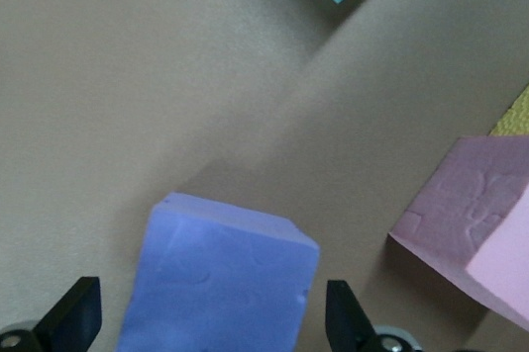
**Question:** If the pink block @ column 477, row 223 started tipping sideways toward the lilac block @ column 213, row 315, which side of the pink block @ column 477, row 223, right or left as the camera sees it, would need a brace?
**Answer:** Left.

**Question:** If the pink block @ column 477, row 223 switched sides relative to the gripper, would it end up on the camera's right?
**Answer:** No.

